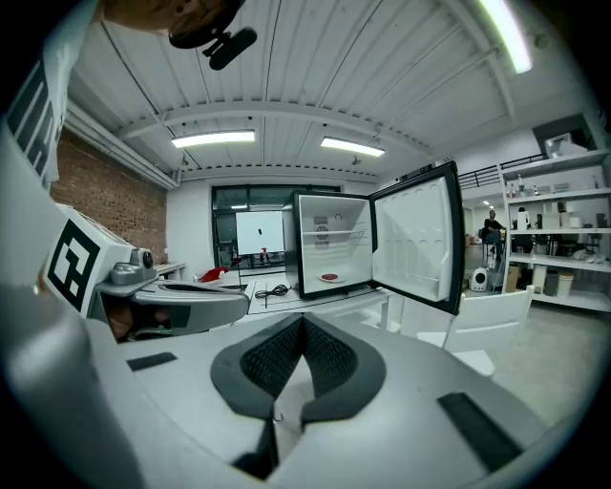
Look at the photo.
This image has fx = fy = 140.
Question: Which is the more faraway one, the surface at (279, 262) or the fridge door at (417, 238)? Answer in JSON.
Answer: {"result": "surface at (279, 262)"}

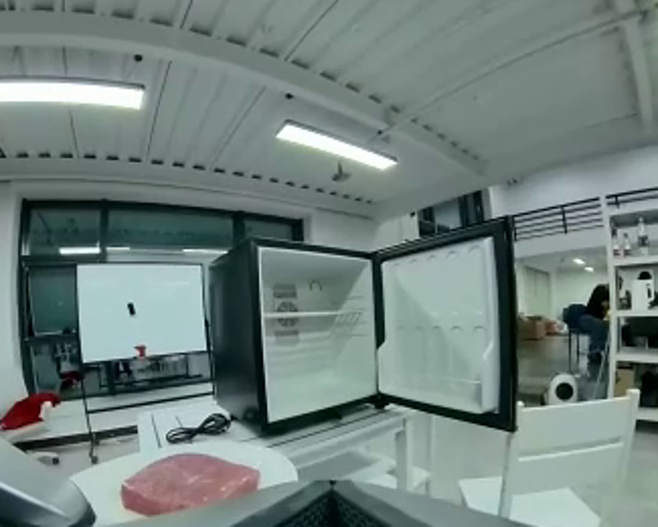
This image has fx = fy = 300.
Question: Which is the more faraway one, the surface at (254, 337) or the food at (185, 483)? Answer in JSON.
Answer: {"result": "surface at (254, 337)"}

